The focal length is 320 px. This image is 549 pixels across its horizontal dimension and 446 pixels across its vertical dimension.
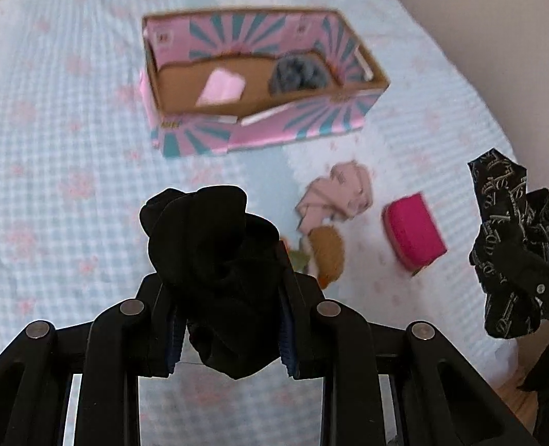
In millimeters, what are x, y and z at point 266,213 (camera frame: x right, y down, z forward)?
(-10, -12, 401)

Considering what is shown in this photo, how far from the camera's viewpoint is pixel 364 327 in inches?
3.04

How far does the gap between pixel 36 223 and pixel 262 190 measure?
0.970 feet

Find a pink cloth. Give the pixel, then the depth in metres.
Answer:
(339, 191), 0.415 metres

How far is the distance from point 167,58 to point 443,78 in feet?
2.180

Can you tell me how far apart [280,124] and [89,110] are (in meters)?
0.274

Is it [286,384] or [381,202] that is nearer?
[286,384]

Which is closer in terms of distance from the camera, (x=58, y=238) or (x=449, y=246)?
(x=58, y=238)

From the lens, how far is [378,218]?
0.448 metres

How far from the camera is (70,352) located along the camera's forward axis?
0.209 feet

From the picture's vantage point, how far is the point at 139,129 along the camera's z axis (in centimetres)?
38.9

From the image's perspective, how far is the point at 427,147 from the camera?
538 mm

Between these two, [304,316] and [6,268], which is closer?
[304,316]

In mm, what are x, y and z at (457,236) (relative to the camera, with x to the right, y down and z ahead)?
(317, 35, 480)

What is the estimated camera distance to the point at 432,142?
547 millimetres

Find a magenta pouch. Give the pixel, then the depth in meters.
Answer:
[413, 230], 0.410 meters

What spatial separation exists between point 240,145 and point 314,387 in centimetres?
31.9

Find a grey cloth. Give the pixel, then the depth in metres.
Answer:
(295, 73), 0.409 metres

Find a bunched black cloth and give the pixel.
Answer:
[215,256]

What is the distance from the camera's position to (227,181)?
15.84 inches

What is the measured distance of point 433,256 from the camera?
0.406 m
